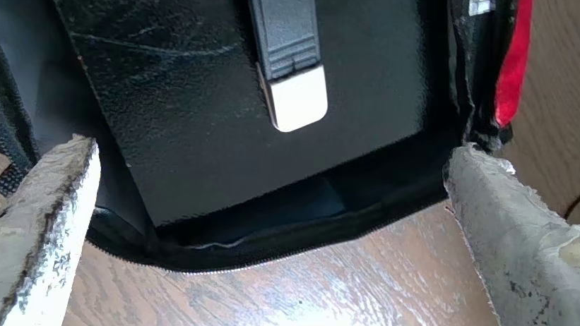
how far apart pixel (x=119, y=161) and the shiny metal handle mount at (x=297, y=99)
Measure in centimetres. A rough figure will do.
8

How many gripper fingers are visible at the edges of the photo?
There are two gripper fingers visible.

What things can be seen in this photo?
An open black bag with a flat black object inside it, a dark strap-like piece with a shiny pale end, a wood-grain surface and two worn, whitish gripper fingers.

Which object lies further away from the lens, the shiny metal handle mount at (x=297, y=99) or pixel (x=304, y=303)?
pixel (x=304, y=303)

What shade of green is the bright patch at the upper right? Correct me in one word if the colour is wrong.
Red

